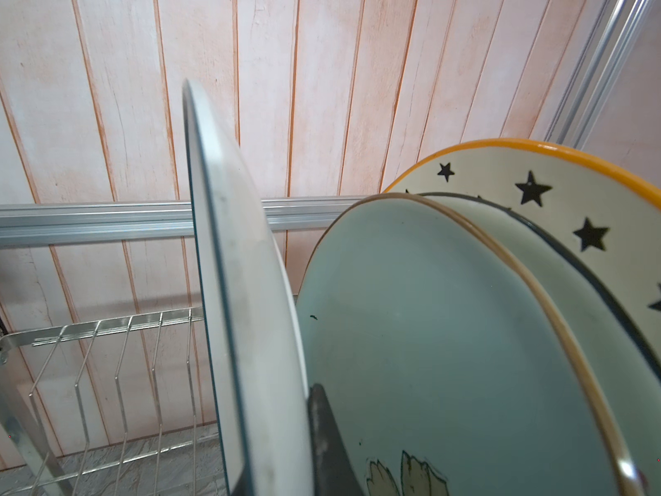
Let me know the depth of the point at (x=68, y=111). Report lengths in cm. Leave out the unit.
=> 24.6
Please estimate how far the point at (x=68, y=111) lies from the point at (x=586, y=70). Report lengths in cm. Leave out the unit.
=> 66.2
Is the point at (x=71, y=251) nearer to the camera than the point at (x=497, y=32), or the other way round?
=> point at (x=71, y=251)
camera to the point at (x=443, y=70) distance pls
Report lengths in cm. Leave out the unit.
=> 38.4
